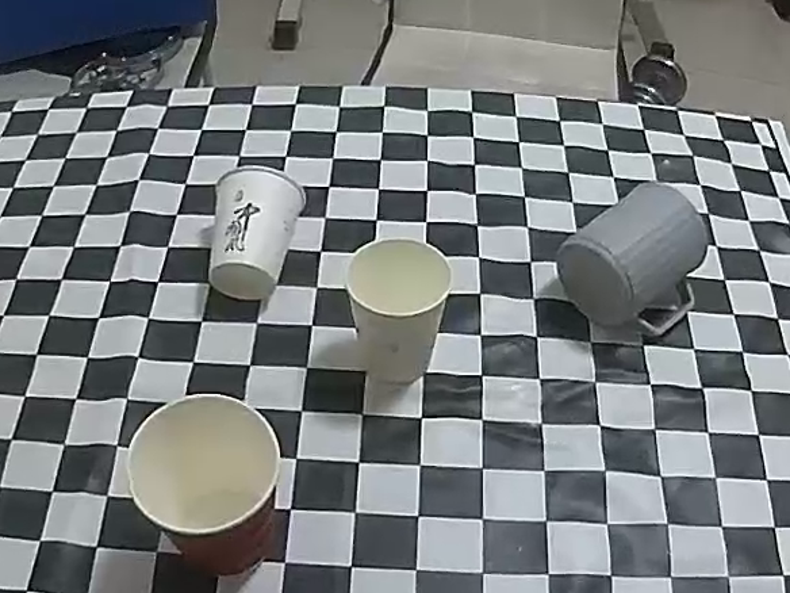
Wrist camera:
From what you can see on screen, is the red paper cup at column 207, row 488 up or down from the grey ribbed mug?
Down.
Take the red paper cup at column 207, row 488 as the reference point: in the frame, is the printed paper cup at column 254, row 234 up or down from it?
Up.
To place the grey ribbed mug at the printed paper cup at column 254, row 234, which direction across the image would it travel, left or right?
Left.
quick one: does the printed paper cup at column 254, row 234 move right or left to get to the plain white paper cup at column 397, row 308?
Right.
For reaching the red paper cup at column 207, row 488, does the plain white paper cup at column 397, row 308 go up or down in the picture?
Down.
